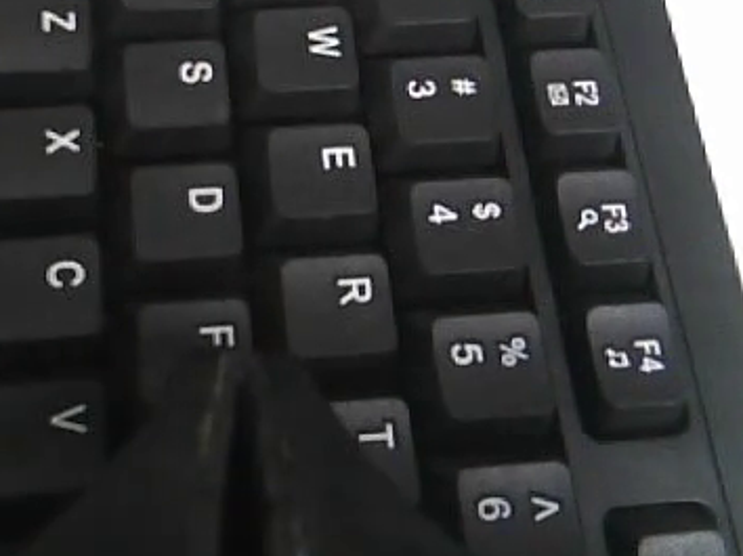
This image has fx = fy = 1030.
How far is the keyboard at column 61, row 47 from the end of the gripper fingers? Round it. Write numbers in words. seven centimetres
